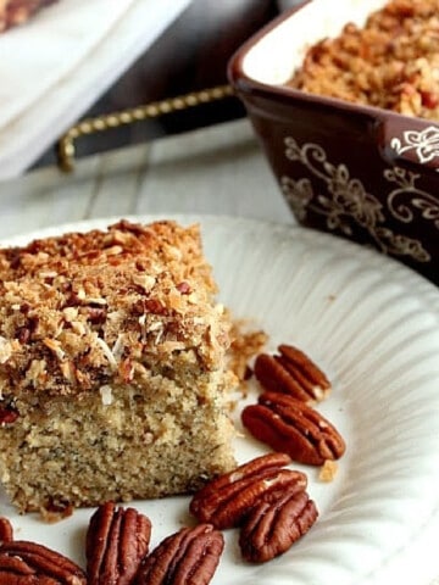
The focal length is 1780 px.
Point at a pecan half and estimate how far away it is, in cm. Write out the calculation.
Position in the image: (244, 490)
Opposite edges: (193, 513), (300, 472)
Span in the image = sqrt((300 - 193)**2 + (513 - 472)**2) = 115 px
Physical span ~ 3.3 cm
Distance = focal length * physical span / span in the image = 1780 * 3.3 / 115 = 51.1 cm
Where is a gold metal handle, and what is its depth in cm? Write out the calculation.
Position in the image: (132, 118)
Opposite edges: (57, 146), (229, 85)
Span in the image = sqrt((229 - 57)**2 + (146 - 85)**2) = 182 px
Physical span ~ 7.1 cm
Distance = focal length * physical span / span in the image = 1780 * 7.1 / 182 = 69.4 cm
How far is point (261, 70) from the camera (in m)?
0.596
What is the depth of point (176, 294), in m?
0.508
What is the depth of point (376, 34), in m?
0.619
